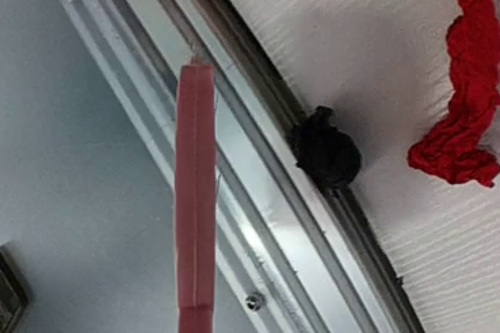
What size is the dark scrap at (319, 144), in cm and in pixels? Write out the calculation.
Physical span ≈ 3.9 cm
Opposite edges: (302, 119), (346, 186)
Span in the image = √((346 - 302)² + (186 - 119)²) = 80 px
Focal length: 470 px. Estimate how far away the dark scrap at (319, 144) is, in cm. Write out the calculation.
Distance from the camera = focal length · physical span / span in the image = 470 · 3.9 / 80 = 22.9 cm
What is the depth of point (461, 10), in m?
0.165
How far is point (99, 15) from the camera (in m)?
0.286
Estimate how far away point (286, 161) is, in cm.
24.0
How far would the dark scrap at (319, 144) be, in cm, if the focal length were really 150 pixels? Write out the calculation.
Distance from the camera = focal length · physical span / span in the image = 150 · 3.9 / 80 = 7.3 cm
